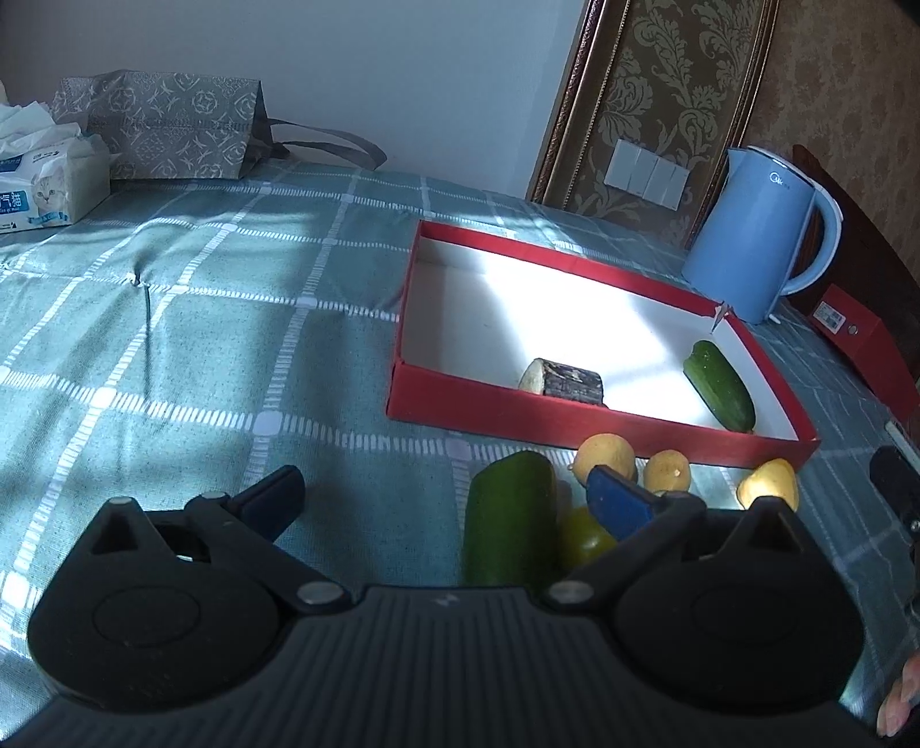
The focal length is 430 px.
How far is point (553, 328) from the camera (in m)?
0.299
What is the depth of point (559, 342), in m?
0.289
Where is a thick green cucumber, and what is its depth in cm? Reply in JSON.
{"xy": [511, 518], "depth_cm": 13.8}
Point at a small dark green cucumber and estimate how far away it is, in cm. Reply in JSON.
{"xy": [720, 385], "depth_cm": 26.3}
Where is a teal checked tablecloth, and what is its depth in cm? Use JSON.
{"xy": [230, 321], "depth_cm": 22.3}
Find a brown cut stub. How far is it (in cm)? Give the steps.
Location: (562, 377)
Endpoints: (523, 373), (602, 389)
Span in the image = √((602 - 523)² + (389 - 373)²) = 81 px
Real span ≈ 4.1 cm
Distance from the camera = focal length × real span / span in the image = 430 × 4.1 / 81 = 21.8 cm
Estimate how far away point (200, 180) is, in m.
0.391
